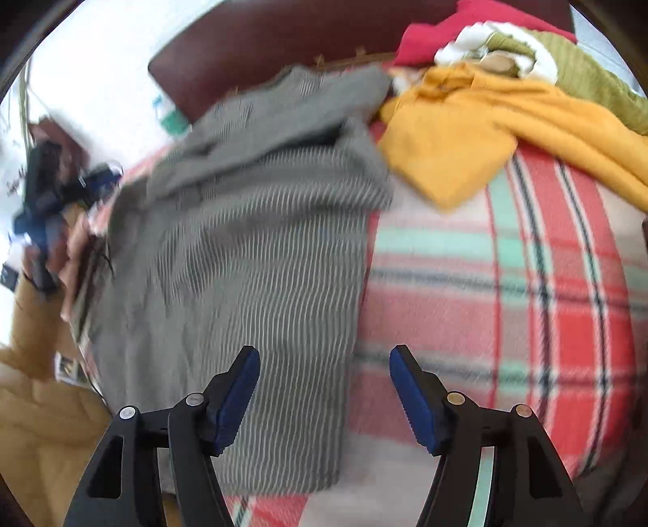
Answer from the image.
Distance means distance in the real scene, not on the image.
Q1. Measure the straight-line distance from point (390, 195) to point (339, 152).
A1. 5.8 cm

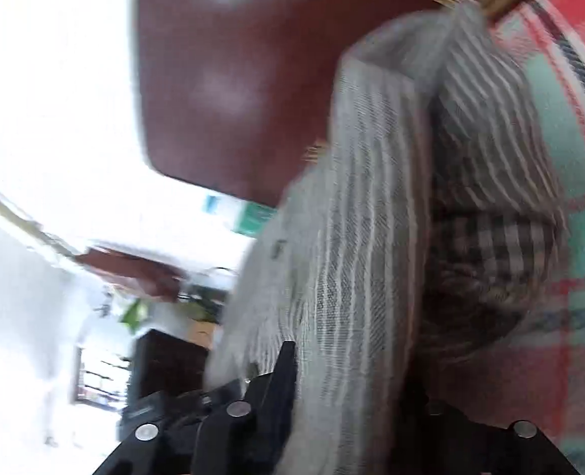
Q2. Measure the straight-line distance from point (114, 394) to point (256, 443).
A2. 315.7 cm

